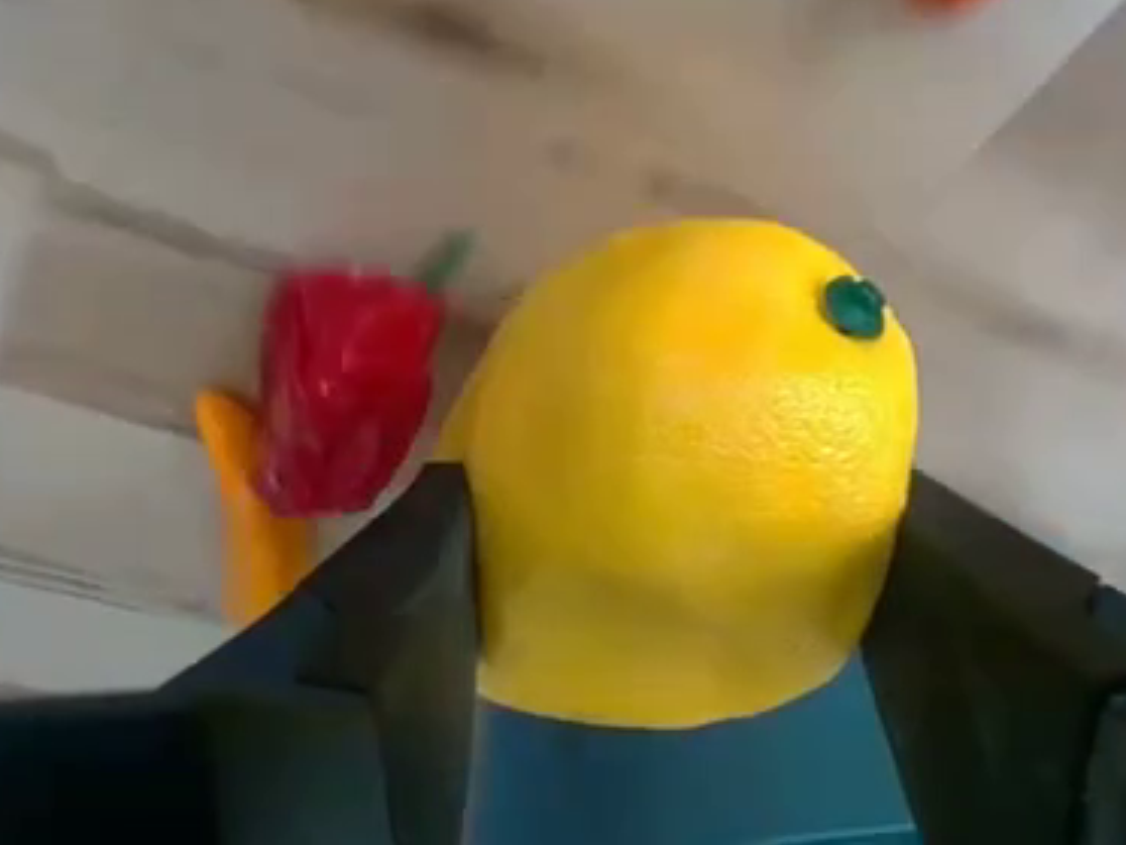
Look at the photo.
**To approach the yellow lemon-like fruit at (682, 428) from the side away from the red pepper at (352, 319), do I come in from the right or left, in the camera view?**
right

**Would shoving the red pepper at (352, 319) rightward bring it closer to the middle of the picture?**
yes

